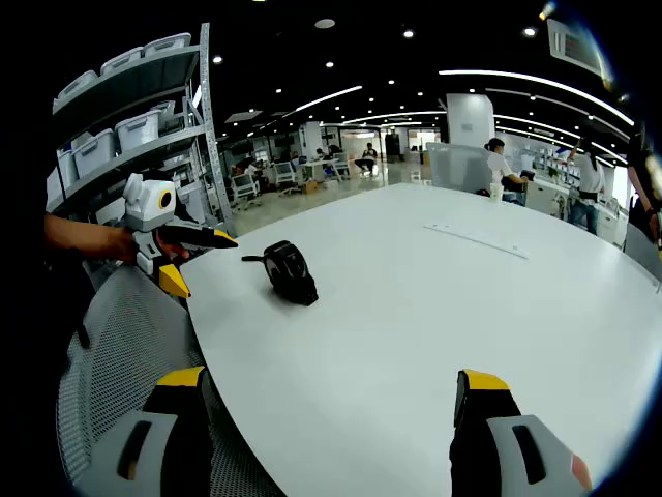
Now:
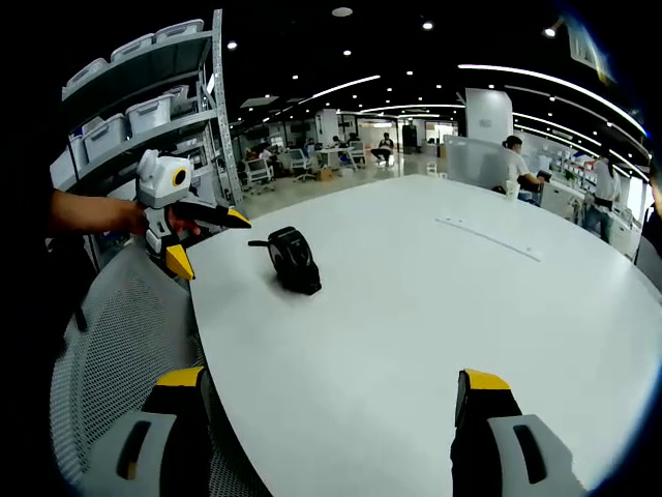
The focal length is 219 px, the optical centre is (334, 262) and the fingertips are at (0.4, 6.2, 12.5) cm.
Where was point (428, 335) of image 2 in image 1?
[424, 339]
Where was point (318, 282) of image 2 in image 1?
[315, 292]
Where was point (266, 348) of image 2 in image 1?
[268, 358]
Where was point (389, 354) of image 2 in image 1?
[388, 358]
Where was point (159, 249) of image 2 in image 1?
[152, 269]
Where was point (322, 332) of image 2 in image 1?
[322, 340]
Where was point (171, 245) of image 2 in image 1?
[163, 265]
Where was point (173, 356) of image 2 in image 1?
[176, 366]
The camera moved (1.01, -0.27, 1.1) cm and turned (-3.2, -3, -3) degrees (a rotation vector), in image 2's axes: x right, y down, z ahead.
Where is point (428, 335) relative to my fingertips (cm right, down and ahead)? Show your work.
Same point in image 1: (424, 339)
Lens distortion: too large to triangulate
Depth by eye ≈ 23.2 cm
Right of the camera ≈ 11.1 cm
Down from the camera ≈ 8.6 cm
From the fingertips = (right, down, depth) - fingertips = (11.1, 8.6, 23.2) - (0.4, 6.2, 12.5) = (10.7, 2.4, 10.7) cm
Is that point where the fingertips would close? no
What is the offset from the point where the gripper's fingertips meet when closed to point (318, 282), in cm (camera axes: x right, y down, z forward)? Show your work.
Same point in image 1: (315, 292)
Lens distortion: small
Without the rotation = (315, 292) rotated by (3.2, 3, 3) degrees = (325, 279)
Shift in x = 325 - 318 = 7 px, too small to triangulate
Depth by eye ≈ 32.9 cm
Right of the camera = (x - centre x) * depth / focal length = (318 - 334) * 32.9 / 219 = -2.4 cm
Down from the camera = (y - centre y) * depth / focal length = (282 - 262) * 32.9 / 219 = 3.0 cm
From the fingertips = (right, down, depth) - fingertips = (-2.4, 3.0, 32.9) - (0.4, 6.2, 12.5) = (-2.8, -3.2, 20.4) cm
Is that point where the fingertips would close? no
